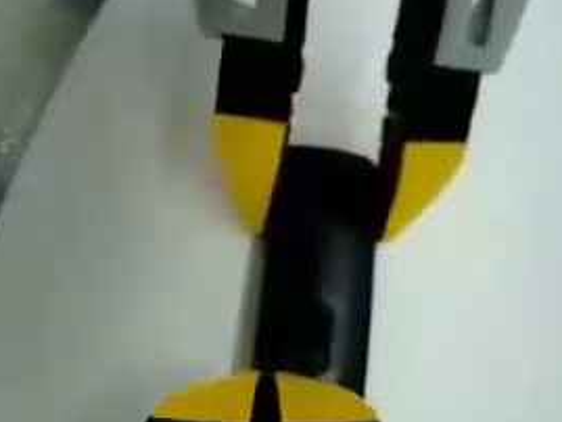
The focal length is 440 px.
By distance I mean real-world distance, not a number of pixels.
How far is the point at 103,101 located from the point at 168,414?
13.0 centimetres

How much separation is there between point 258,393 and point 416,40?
0.103 m

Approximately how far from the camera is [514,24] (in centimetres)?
10.2

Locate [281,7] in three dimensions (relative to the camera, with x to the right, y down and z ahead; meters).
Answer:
(0.000, -0.051, 0.102)

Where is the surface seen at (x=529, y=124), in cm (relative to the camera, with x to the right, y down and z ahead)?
(12.4, -3.9, 19.2)

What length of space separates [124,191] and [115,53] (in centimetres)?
6.5

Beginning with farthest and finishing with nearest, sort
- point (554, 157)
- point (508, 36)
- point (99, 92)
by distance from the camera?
point (554, 157), point (99, 92), point (508, 36)

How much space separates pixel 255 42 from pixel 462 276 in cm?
11.9

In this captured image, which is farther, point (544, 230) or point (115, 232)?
point (544, 230)

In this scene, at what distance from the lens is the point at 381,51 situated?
0.192 metres

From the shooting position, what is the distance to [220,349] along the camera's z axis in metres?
0.145

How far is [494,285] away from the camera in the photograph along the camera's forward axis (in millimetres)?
165

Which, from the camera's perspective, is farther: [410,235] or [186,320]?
[410,235]

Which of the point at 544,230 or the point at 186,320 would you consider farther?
the point at 544,230

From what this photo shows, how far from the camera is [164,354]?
0.466 ft

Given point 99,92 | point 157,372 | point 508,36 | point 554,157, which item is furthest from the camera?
point 554,157

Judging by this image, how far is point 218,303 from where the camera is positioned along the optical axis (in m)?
0.150

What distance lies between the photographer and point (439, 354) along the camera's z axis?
0.506 ft

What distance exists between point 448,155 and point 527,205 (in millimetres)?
80

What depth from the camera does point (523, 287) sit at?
0.166 m

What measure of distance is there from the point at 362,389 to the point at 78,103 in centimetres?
15.3

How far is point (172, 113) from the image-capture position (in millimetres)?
169

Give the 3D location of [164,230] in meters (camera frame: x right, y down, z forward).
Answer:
(-0.042, 0.008, 0.155)
